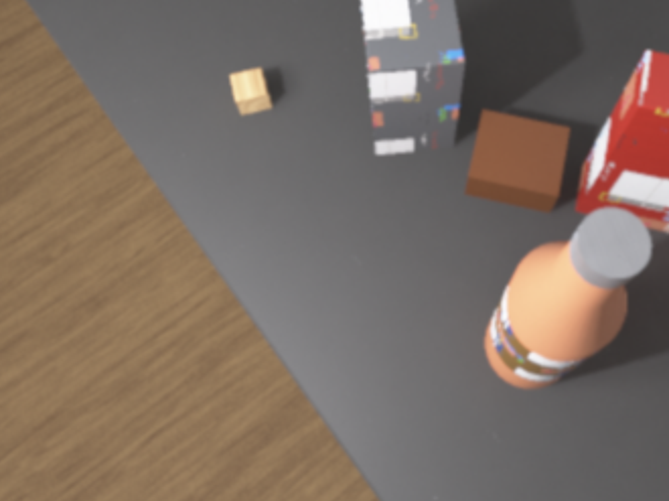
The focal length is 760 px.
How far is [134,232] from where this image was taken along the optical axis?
1557mm

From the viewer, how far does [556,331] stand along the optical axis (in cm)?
36.7

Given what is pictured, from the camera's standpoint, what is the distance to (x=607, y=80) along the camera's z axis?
57.2cm

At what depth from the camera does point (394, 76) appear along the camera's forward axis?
18.06 inches

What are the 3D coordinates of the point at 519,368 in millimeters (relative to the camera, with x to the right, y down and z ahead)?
(112, 70, 455)

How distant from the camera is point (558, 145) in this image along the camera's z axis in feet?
1.714

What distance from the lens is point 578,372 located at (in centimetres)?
51.0

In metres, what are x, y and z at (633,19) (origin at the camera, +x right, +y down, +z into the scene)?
(0.245, -0.189, 0.585)

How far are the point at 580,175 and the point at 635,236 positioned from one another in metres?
0.264

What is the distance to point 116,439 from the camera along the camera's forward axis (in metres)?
1.444

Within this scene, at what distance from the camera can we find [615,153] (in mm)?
441

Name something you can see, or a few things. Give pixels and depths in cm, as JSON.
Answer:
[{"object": "block", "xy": [250, 92], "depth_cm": 56.8}, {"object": "box", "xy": [412, 57], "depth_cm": 45.1}, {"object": "bottle", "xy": [566, 299], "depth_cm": 34.4}]
